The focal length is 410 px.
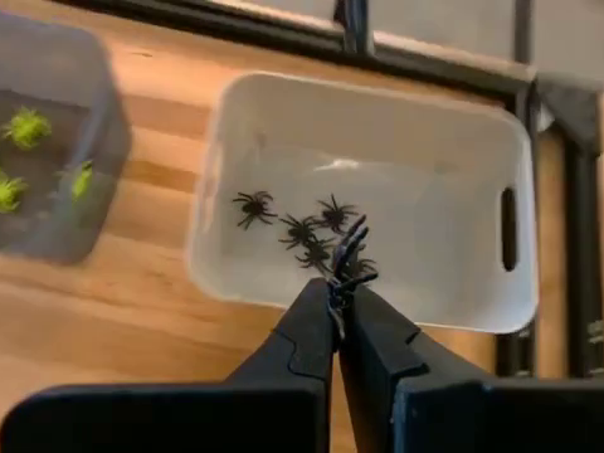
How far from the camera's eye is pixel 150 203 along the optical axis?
0.991 feet

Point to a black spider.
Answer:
[350, 247]

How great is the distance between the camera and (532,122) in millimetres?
337

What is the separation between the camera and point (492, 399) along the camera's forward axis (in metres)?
0.036

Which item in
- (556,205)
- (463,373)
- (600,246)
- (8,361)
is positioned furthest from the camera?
(556,205)

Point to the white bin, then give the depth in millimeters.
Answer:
[257, 126], 296 millimeters

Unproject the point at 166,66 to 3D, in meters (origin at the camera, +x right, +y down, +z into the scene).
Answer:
(-0.112, -0.133, 0.335)

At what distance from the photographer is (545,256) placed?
0.316 metres

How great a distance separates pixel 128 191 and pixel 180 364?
131 mm

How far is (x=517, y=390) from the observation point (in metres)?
0.035

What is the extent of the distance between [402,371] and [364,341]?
1.5 centimetres

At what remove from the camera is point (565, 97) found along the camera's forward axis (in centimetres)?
34.3

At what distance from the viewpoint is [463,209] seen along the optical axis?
1.038 feet

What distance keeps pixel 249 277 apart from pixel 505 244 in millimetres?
174

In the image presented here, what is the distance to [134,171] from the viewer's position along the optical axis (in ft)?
1.008

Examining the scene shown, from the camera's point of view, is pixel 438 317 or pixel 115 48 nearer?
pixel 438 317

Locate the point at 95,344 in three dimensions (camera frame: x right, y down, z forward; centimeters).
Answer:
(-13.9, 7.9, 27.1)

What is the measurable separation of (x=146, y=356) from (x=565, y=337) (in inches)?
11.75

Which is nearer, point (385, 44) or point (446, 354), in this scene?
point (446, 354)
